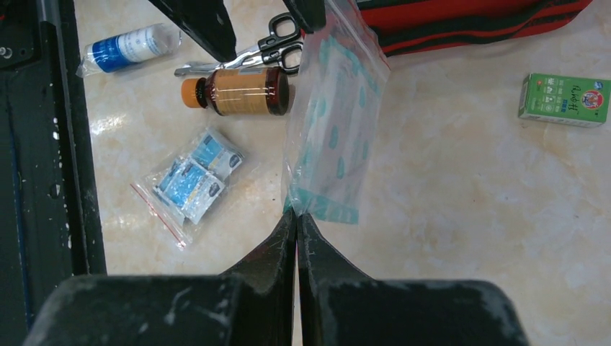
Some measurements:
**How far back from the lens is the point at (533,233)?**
26.4 centimetres.

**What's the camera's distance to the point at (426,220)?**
28.1 centimetres.

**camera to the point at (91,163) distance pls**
35.6 centimetres.

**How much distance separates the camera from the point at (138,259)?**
33.3 centimetres.

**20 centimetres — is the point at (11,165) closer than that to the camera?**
No.

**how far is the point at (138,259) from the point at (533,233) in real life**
38.4 centimetres.

